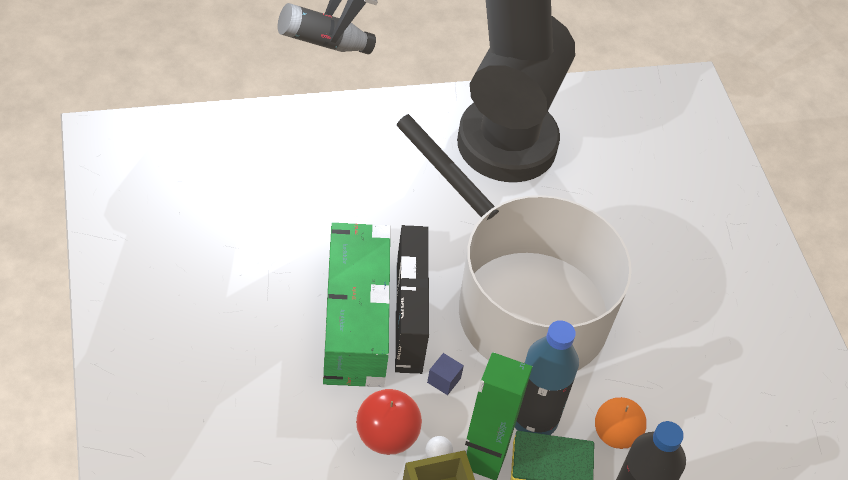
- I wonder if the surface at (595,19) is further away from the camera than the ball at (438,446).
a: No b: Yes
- b
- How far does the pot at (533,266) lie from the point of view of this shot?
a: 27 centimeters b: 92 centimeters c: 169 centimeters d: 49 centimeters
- c
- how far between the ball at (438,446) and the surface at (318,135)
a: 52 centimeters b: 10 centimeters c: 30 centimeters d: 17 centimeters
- a
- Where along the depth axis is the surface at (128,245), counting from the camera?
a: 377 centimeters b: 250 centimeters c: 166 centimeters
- c
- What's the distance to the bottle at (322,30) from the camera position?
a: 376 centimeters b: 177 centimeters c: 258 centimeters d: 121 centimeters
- b
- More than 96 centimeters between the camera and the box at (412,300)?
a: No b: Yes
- b
